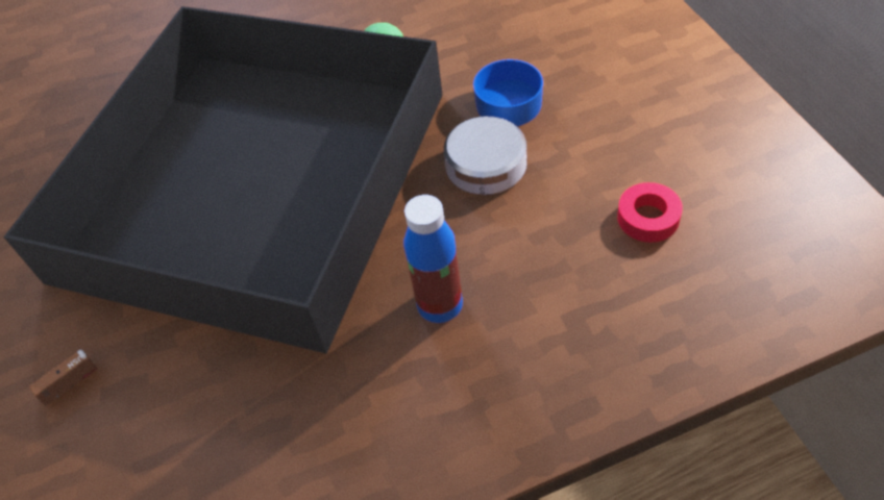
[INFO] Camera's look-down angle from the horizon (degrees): 53
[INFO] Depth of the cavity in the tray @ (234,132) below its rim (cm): 7.5
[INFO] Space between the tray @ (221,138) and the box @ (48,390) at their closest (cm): 6.4
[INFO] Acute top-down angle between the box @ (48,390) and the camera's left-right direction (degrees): 43
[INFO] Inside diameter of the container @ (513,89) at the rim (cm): 7.3
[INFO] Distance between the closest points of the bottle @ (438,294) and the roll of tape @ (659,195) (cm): 17.2
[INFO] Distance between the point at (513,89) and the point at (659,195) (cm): 22.5
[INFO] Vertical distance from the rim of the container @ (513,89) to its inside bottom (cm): 2.8
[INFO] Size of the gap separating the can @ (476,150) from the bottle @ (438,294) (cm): 11.2
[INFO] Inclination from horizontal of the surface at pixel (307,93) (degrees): 0
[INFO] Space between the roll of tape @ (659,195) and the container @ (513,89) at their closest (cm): 14.9
